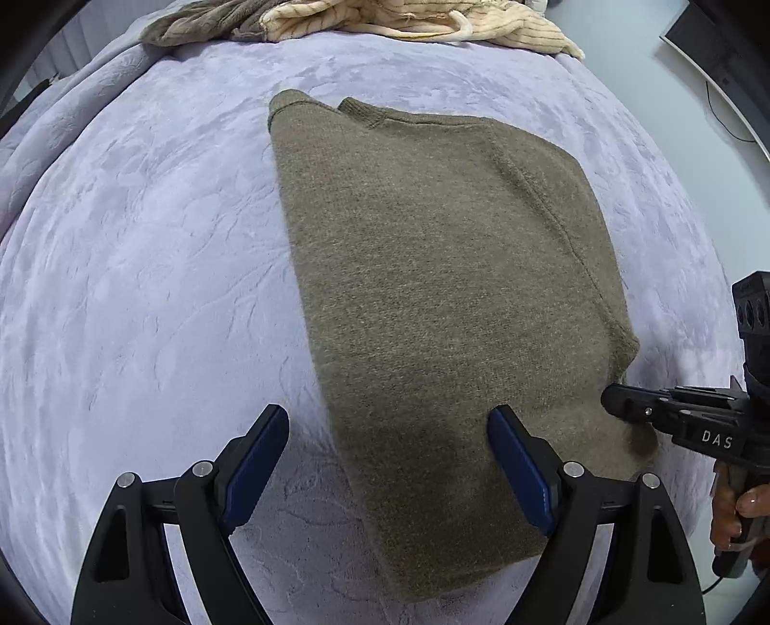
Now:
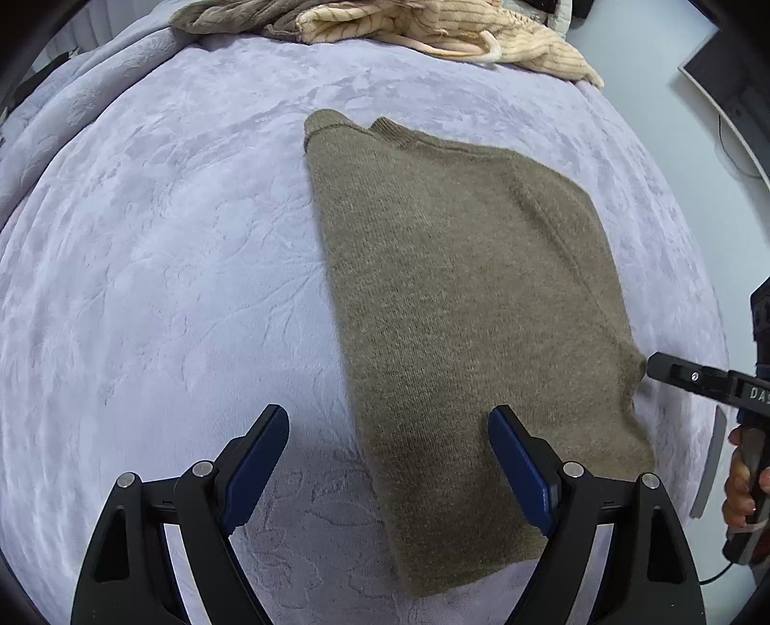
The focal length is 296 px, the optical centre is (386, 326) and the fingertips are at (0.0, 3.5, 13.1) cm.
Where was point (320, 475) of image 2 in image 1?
[291, 470]
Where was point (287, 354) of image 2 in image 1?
[252, 345]
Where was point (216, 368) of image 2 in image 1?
[186, 365]
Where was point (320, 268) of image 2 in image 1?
[284, 254]
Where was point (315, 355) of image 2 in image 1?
[280, 343]
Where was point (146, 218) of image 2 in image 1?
[120, 225]
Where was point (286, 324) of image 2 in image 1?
[251, 314]
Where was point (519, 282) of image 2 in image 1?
[503, 254]
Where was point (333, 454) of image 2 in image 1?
[303, 448]
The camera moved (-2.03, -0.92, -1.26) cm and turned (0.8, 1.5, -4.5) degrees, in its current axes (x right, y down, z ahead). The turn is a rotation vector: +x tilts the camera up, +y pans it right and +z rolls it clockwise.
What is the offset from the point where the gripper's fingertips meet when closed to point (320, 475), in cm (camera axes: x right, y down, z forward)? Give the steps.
Match in image 1: (291, 470)
Lens distortion: too large to triangulate
Depth by eye ~ 13.8 cm
Right of the camera ~ -3.5 cm
Down from the camera ~ 7.7 cm
From the fingertips = (right, down, depth) - fingertips = (-3.5, 7.7, 13.8) - (0.0, 3.5, 13.1) = (-3.5, 4.2, 0.7) cm
Between the fingers? no
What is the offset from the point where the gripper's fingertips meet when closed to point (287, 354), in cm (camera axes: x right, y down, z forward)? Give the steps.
Match in image 1: (252, 345)
Lens distortion: too large to triangulate
Depth by eye ~ 15.4 cm
Right of the camera ~ -5.4 cm
Down from the camera ~ 1.5 cm
From the fingertips = (right, down, depth) - fingertips = (-5.4, 1.5, 15.4) - (0.0, 3.5, 13.1) = (-5.4, -2.0, 2.3) cm
Between the fingers? no
